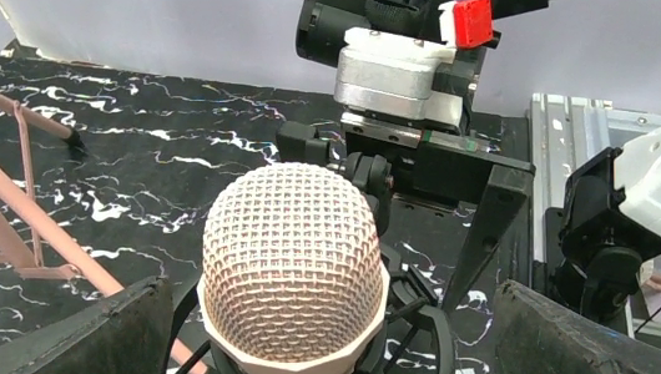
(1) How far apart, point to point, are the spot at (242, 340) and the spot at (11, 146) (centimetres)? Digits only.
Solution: 64.7
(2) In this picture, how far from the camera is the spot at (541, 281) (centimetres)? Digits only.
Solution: 51.5
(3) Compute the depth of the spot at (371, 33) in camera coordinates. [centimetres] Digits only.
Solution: 24.0
